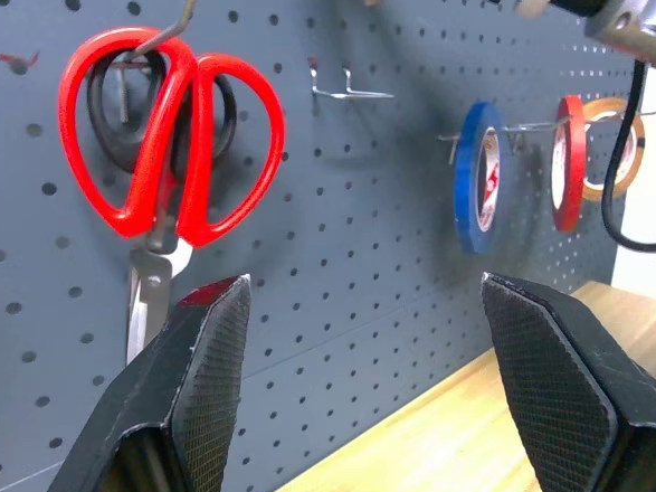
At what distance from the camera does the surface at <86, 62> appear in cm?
16.0 centimeters
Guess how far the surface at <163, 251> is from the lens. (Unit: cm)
19.4 centimeters
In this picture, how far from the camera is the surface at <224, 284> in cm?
9.8 centimeters
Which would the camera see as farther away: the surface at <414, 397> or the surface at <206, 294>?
the surface at <414, 397>
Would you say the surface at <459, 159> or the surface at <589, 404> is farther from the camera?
the surface at <459, 159>
